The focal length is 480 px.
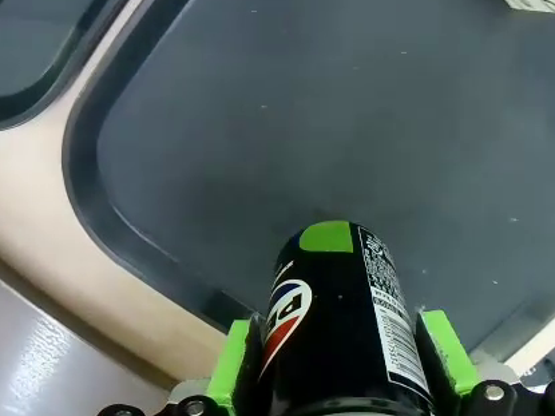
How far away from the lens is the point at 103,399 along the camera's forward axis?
285 mm

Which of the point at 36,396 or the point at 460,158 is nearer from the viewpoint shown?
the point at 460,158

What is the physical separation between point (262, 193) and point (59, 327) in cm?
14.5

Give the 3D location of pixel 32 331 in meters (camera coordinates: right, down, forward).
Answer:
(-0.150, 0.073, 0.262)

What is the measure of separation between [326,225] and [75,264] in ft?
0.479

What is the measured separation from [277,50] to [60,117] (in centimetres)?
10.7

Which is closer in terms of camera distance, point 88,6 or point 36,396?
point 88,6

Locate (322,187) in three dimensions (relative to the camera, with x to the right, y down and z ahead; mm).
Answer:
(21, -9, 225)

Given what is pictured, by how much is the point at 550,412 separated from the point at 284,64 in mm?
166

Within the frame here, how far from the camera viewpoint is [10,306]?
0.838 ft

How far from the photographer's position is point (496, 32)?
7.59 inches

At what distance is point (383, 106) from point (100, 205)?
0.141 meters

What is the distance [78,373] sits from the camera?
0.275 meters

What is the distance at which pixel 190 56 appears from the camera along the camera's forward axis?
20.0cm

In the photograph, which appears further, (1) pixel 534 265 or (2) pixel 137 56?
(1) pixel 534 265

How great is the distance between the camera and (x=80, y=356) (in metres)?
0.269

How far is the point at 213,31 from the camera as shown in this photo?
7.68 inches

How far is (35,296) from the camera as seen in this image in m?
0.251

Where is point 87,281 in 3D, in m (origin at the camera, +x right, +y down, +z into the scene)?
(-0.104, 0.040, 0.249)

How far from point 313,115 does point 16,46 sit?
144 millimetres

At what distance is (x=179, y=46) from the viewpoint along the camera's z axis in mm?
198
